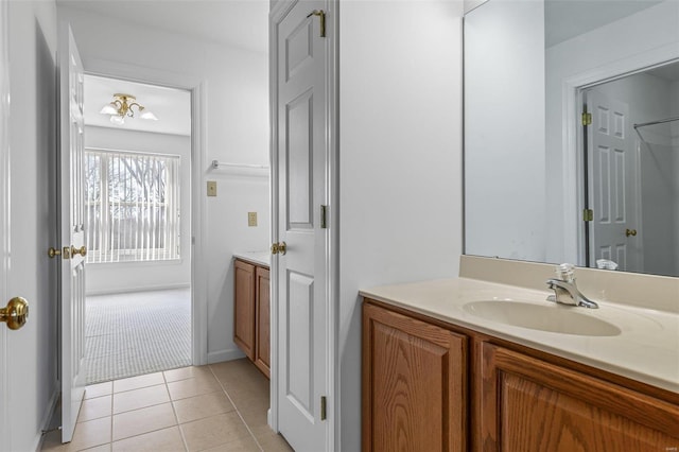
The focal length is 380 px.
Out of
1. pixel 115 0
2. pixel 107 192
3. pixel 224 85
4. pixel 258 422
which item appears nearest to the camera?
pixel 258 422

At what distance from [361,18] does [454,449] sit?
4.68 ft

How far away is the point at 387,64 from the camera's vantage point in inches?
57.4

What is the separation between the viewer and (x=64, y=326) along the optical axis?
1.80 meters

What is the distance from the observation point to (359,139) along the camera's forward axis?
140 centimetres

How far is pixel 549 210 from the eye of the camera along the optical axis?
4.74 ft

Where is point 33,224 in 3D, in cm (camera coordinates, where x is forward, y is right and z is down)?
(173, -139, -1)

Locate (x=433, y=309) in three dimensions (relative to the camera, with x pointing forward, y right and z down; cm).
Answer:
(109, 27, 24)

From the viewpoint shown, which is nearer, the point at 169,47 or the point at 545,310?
the point at 545,310

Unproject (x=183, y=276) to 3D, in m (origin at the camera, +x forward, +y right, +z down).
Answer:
(6.16, -2.54, 0.82)

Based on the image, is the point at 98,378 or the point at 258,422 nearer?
the point at 258,422

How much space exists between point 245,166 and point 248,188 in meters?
0.18

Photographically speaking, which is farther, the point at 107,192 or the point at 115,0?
the point at 107,192

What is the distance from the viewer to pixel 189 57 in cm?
281

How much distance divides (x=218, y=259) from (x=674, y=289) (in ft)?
8.56

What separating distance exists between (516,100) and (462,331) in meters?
1.09

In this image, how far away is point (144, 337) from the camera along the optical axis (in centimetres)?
344

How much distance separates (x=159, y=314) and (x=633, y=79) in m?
4.58

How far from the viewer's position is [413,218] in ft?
5.01

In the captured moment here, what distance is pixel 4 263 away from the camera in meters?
0.89

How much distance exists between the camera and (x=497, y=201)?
5.35 feet

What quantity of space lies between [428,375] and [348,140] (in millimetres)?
823

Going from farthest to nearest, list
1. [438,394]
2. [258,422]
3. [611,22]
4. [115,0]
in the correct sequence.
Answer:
1. [115,0]
2. [258,422]
3. [611,22]
4. [438,394]
